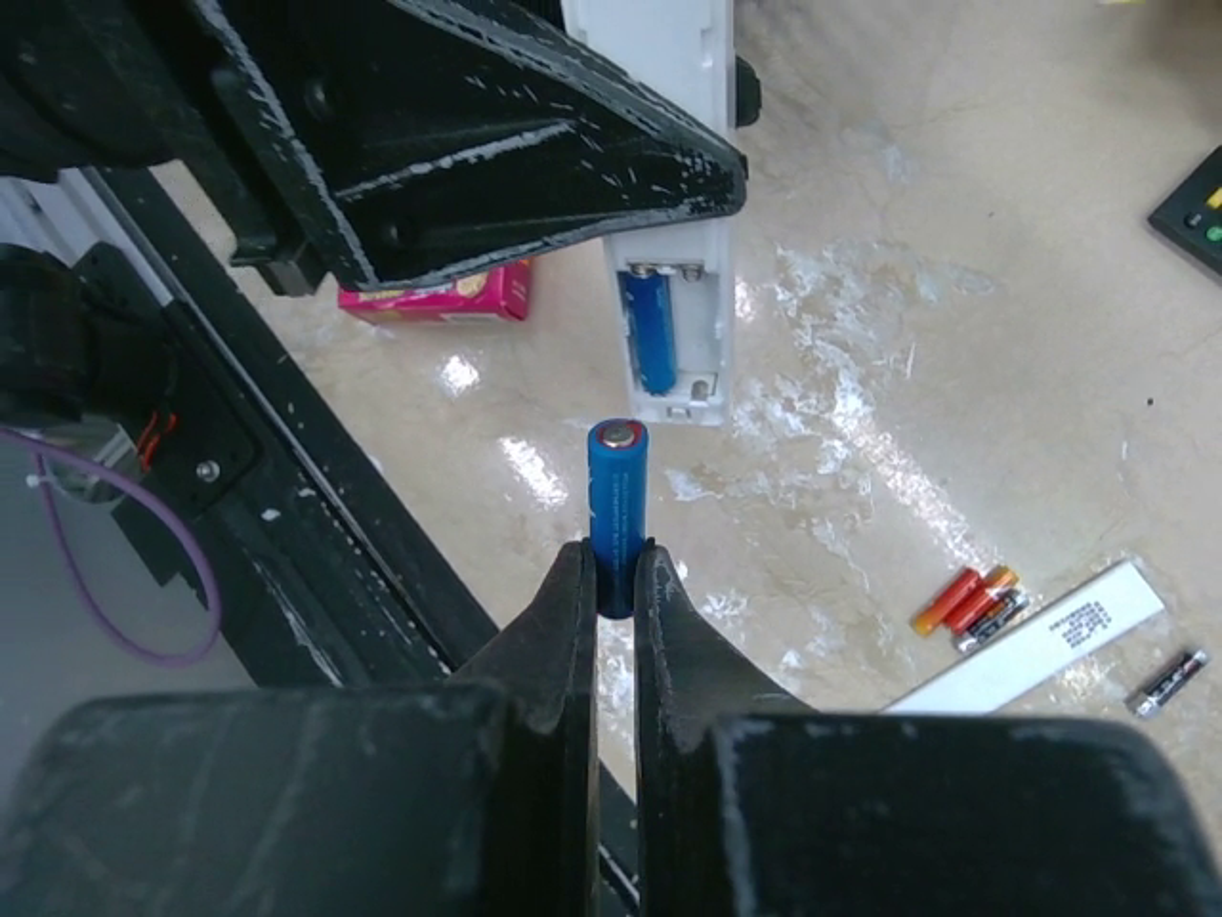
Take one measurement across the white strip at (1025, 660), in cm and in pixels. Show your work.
Actual size ≈ 2.8 cm
Edges: (1010, 635), (1039, 683)
Size in the image = sqrt((1039 - 1010)^2 + (683 - 635)^2) = 56 px
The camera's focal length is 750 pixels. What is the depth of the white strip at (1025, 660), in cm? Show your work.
Distance from the camera = focal length * actual size / size in the image = 750 * 2.8 / 56 = 37.5 cm
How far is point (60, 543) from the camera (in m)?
0.51
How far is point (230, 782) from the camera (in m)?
0.03
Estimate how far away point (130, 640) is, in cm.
49.7
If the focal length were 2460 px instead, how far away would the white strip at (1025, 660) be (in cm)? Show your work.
Distance from the camera = focal length * actual size / size in the image = 2460 * 2.8 / 56 = 123.0 cm
